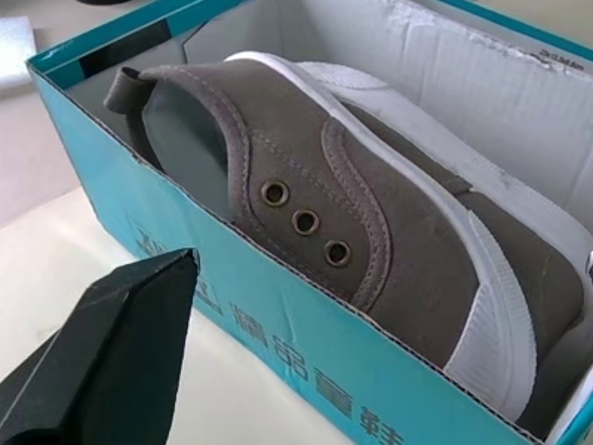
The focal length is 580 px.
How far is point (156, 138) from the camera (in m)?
0.165
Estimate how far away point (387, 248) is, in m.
0.147
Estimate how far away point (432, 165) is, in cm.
17.8
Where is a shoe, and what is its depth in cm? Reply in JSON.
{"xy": [315, 187], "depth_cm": 15.0}
